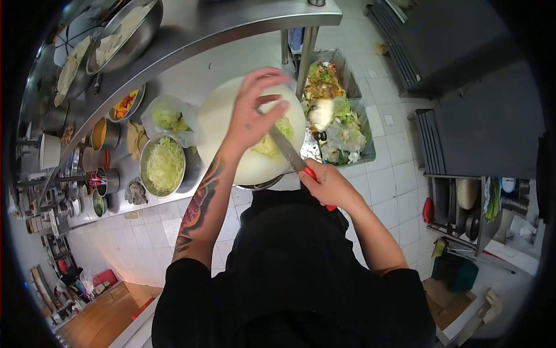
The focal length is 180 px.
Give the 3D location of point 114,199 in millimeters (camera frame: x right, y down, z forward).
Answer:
(-922, 119, 680)

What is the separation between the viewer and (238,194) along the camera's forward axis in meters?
1.485

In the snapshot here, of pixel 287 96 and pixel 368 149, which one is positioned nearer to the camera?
pixel 287 96

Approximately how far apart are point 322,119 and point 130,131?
0.897m

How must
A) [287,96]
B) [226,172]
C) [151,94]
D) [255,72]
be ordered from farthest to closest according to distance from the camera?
[151,94] > [287,96] > [226,172] > [255,72]

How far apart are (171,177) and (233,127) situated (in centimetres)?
46.3

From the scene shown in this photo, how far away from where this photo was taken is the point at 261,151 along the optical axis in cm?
49.3

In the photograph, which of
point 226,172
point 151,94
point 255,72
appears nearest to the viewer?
point 255,72

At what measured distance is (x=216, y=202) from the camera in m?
0.349

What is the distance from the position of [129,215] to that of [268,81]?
1.738 meters

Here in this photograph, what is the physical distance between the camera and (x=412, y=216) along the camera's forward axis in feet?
4.618

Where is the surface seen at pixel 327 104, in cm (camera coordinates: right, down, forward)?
(9.9, -15.2, 33.7)

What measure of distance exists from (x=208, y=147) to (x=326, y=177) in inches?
15.09

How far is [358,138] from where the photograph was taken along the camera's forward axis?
2.798ft

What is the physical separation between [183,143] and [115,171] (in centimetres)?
55.6

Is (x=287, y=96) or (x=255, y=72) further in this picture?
(x=287, y=96)

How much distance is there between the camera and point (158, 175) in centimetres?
58.2

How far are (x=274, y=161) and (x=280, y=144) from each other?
0.303ft

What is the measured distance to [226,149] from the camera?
1.042ft

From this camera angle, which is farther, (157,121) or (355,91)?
(355,91)

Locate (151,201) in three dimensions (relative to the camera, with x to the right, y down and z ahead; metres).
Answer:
(-0.605, 0.109, 0.687)

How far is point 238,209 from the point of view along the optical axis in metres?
1.435

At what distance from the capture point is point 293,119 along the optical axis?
1.667 ft
